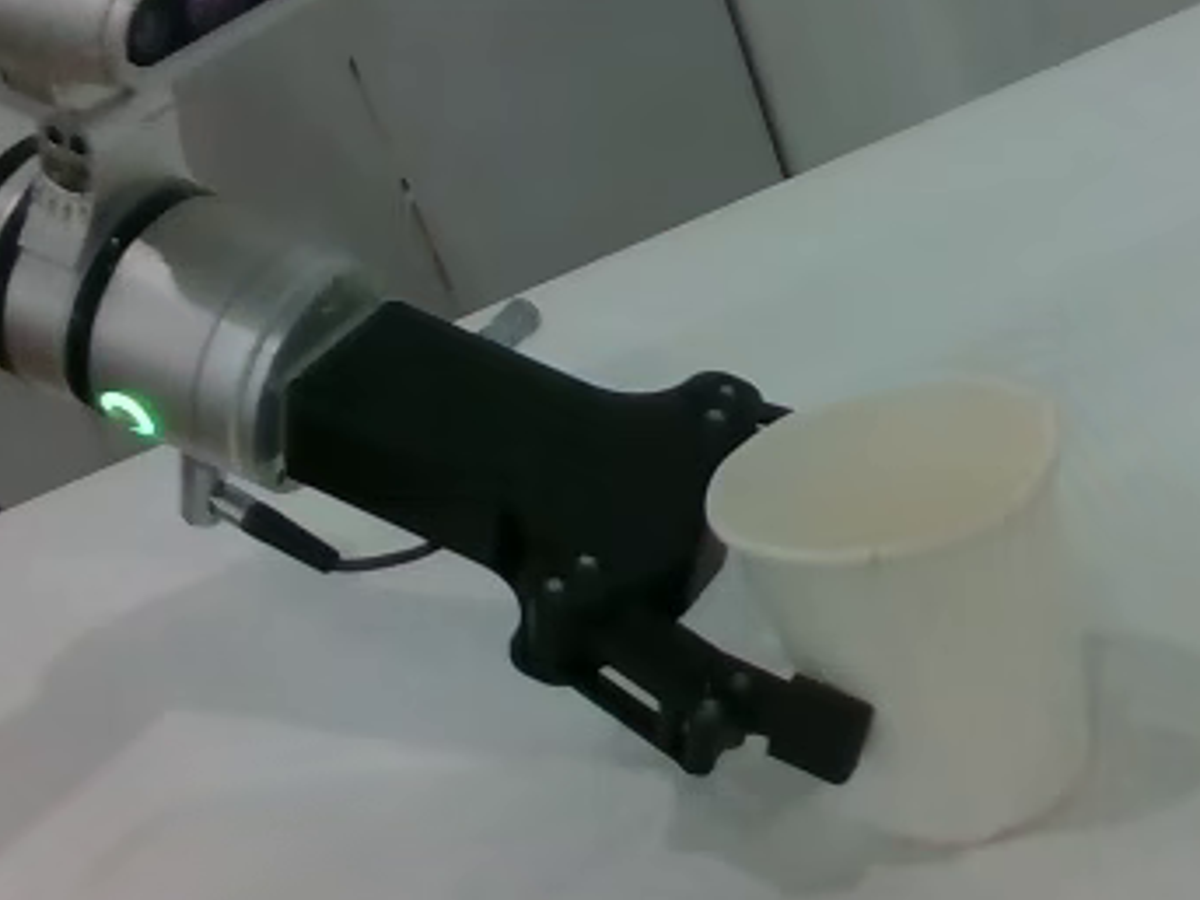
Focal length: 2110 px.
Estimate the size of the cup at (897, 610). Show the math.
Real size ≈ 9.6 cm
Endpoints: (876, 396), (921, 839)
Size in the image = √((921 − 876)² + (839 − 396)²) = 445 px
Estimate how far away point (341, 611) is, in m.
0.617
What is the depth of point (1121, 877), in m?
0.428
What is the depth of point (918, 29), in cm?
135.8
